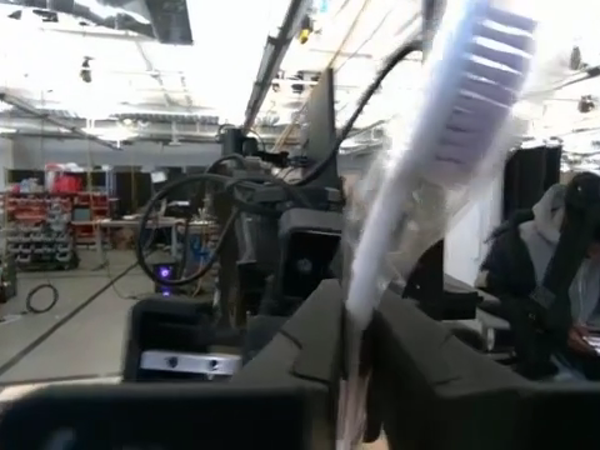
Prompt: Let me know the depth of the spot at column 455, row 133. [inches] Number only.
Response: 2.8

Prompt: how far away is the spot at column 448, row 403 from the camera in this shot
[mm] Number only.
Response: 55

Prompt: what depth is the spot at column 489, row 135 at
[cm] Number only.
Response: 7.2

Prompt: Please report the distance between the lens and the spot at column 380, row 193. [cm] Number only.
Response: 8.0

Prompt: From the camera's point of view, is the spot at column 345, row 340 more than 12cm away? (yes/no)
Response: no

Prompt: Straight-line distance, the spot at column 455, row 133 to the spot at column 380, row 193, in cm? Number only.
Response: 1.8

